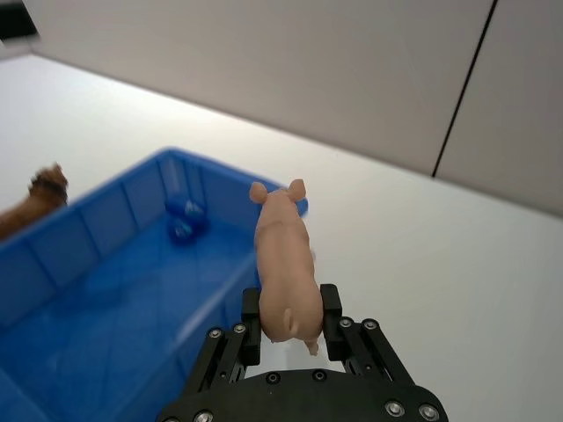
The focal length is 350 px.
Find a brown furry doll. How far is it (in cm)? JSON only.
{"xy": [35, 198], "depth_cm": 34.2}
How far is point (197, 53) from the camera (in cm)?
58.0
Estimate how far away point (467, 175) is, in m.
0.449
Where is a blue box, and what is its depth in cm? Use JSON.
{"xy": [98, 230], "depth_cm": 32.8}
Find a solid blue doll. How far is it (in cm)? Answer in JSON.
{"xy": [186, 222], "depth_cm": 35.4}
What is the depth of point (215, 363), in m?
0.138
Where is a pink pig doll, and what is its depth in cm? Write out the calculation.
Pixel: (286, 265)
Edge pixels: (258, 270), (313, 266)
Apparent span = √((313 − 258)² + (270 − 266)²) = 55 px
Real span ≈ 2.7 cm
Distance = focal length × real span ÷ apparent span = 350 × 2.7 ÷ 55 = 17.2 cm
